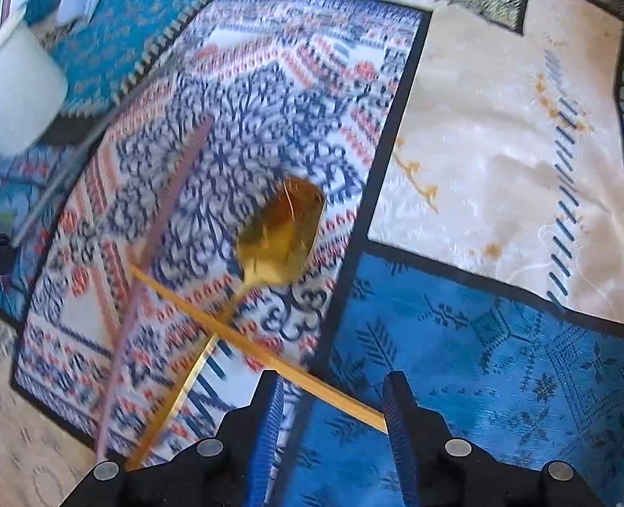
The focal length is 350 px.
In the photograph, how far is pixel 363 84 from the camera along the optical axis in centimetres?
18.1

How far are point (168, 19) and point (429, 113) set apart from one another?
22.2 cm

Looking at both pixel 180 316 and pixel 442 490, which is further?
pixel 180 316

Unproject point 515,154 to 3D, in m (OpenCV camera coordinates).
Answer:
(0.110, -0.057, 0.162)

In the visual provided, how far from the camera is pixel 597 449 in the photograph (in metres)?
0.11

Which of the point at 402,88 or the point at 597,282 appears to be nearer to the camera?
the point at 597,282

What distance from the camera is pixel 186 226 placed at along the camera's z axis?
16.0cm

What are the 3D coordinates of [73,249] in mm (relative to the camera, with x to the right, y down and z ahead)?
(-134, -7, 163)

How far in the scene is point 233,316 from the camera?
0.478 feet

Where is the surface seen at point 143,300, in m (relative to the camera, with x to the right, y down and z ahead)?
(-0.080, 0.020, 0.151)

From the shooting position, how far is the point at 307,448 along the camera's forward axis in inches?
4.99

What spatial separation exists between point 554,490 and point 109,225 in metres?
0.21

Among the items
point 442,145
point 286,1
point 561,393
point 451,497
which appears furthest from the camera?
point 286,1

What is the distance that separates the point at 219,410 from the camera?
0.439ft

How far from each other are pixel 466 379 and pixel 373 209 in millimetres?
86

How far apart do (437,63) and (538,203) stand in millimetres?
106

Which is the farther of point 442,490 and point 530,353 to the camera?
point 530,353

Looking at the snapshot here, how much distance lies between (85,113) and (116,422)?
203 mm

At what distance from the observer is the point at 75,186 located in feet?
0.58

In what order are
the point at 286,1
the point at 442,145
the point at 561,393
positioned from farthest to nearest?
1. the point at 286,1
2. the point at 442,145
3. the point at 561,393

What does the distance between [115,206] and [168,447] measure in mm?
126

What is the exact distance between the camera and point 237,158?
170 mm

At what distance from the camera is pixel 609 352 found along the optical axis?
0.12 meters
